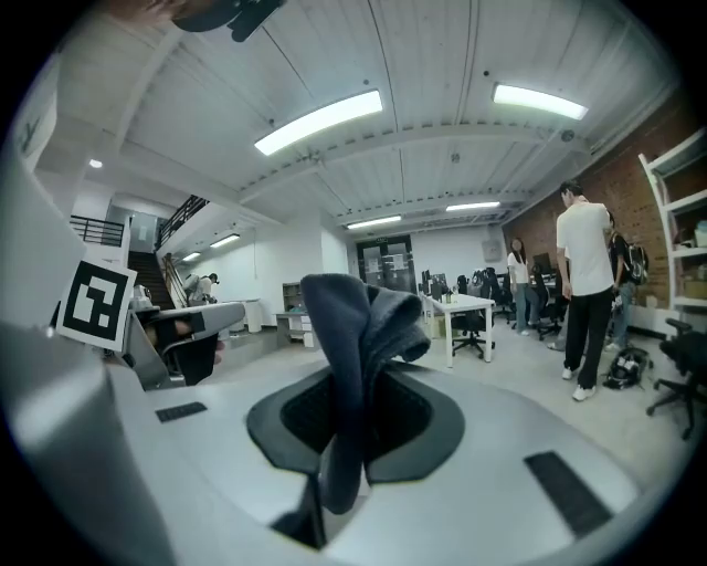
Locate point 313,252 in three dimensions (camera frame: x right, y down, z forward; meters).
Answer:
(-0.931, -0.508, 3.293)

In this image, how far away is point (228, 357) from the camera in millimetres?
1985

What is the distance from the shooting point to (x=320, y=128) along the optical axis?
3.720 feet

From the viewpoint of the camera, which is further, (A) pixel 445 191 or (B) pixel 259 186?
(A) pixel 445 191

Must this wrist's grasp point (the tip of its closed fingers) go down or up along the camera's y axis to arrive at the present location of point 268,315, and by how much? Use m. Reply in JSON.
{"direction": "down", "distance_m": 0.835}

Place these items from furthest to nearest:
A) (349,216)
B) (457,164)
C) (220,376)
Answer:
(349,216) → (457,164) → (220,376)

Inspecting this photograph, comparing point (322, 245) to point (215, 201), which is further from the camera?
point (322, 245)

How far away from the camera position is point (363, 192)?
118.72 inches

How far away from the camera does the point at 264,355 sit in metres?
2.616

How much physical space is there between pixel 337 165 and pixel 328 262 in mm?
1898

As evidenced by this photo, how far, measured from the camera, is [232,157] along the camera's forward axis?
1571 millimetres

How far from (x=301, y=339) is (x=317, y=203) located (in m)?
2.929

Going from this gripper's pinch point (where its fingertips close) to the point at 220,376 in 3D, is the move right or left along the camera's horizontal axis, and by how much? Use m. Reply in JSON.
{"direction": "left", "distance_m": 1.926}

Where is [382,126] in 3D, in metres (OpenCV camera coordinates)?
(0.278, -1.752, 1.521)

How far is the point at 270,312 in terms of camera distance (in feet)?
11.538

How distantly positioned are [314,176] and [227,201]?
1494 millimetres

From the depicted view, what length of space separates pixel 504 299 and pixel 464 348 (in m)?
2.076

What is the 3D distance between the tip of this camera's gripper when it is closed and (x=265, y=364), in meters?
2.925

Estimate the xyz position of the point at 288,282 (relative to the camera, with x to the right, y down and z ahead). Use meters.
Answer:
(-1.503, 0.107, 3.402)

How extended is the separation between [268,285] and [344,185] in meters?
2.715

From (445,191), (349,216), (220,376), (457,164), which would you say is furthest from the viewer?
(349,216)

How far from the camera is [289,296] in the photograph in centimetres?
336.3

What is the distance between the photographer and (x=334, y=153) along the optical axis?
180.2 centimetres

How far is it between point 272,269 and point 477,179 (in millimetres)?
4721

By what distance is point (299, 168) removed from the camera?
1.947m

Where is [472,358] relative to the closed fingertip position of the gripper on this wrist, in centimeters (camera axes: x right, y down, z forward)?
(147.7, 100.2, 167.1)

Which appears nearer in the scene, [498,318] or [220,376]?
[220,376]
